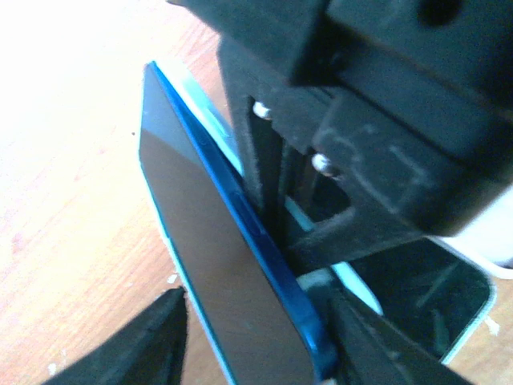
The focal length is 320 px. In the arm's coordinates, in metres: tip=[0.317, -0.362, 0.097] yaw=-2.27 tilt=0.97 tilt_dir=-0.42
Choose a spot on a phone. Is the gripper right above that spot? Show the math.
Phone: pixel (262, 324)
Spot straight below the gripper: (258, 308)
Error right in the picture ≈ 0.000 m
Error up in the picture ≈ -0.004 m
Picture right, in the arm's axes = (cos(yaw), sin(yaw)) = (cos(-2.27), sin(-2.27)) = (-0.644, -0.765)
Picture up, in the arm's axes = (-sin(yaw), cos(yaw)) = (0.765, -0.644)
Move = error right × picture right + error up × picture up = 0.000 × (-0.644, -0.765) + (-0.004) × (0.765, -0.644) = (-0.003, 0.003) m
Target = tip + move = (0.317, -0.362) + (-0.003, 0.003) = (0.314, -0.359) m
Length of the move = √((-0.003)² + 0.003²) = 0.004 m
Lined up (within 0.02 m)? 0.004 < 0.02, so yes
